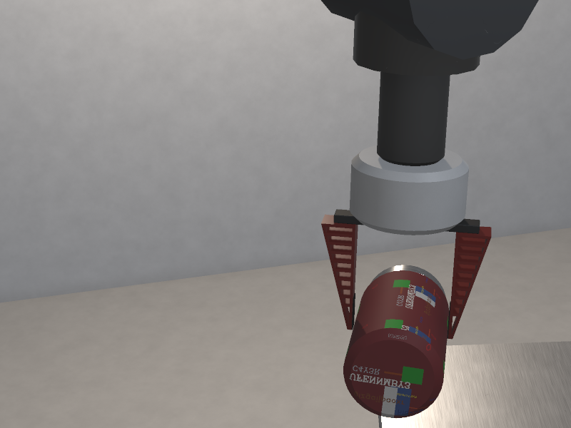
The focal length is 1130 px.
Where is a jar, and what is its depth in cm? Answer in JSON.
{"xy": [398, 343], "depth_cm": 76.1}
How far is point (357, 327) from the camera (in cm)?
79.9
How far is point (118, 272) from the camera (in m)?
3.426
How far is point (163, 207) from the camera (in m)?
3.366
